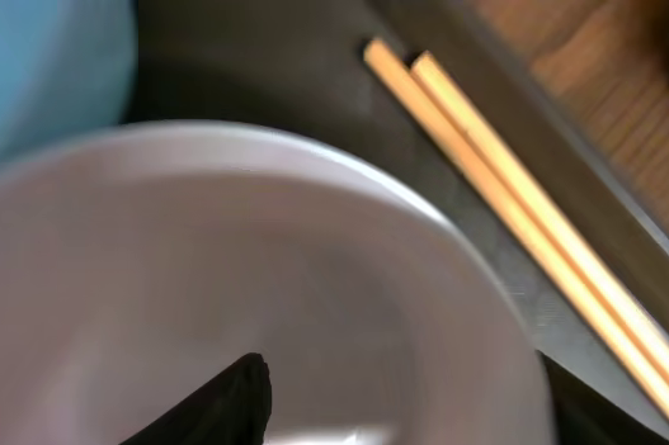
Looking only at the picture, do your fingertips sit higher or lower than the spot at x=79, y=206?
Lower.
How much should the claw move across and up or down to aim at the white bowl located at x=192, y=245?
4.7 centimetres to the left; 2.4 centimetres up.
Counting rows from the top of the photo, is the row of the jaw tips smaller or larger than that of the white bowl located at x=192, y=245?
Larger.
